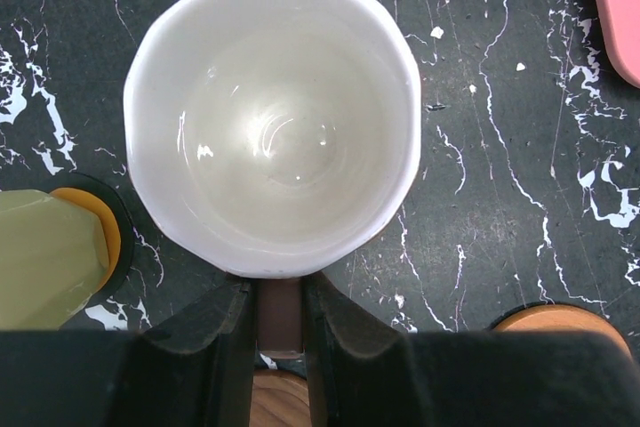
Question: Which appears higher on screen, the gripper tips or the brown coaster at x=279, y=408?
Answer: the gripper tips

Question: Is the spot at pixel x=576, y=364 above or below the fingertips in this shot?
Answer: below

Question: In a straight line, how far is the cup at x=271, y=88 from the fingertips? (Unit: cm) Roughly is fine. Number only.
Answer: 7

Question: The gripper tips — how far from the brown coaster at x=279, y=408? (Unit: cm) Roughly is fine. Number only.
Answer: 14

